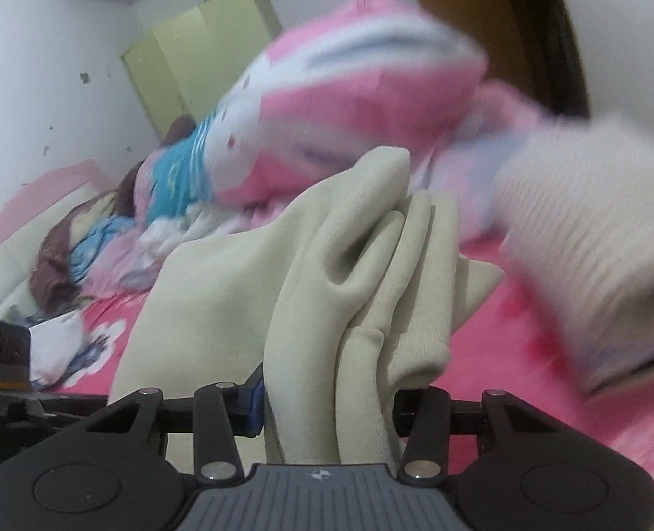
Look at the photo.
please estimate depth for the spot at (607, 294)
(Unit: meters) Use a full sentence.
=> The distance between the camera and the spot at (607, 294) comes out to 0.165 m.
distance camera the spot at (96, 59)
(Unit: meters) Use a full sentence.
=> The distance between the lens and the spot at (96, 59) is 1.644 m.
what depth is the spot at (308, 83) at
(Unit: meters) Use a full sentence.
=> The depth of the spot at (308, 83) is 0.577 m.
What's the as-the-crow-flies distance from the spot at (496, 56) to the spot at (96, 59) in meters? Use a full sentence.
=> The Euclidean distance from the spot at (496, 56) to the spot at (96, 59) measures 2.661 m.
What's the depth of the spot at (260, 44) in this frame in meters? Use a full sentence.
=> The range from the camera to the spot at (260, 44) is 1.848 m.
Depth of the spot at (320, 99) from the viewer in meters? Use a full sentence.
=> The depth of the spot at (320, 99) is 0.577 m.
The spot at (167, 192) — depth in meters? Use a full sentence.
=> The distance between the camera and the spot at (167, 192) comes out to 1.028 m.
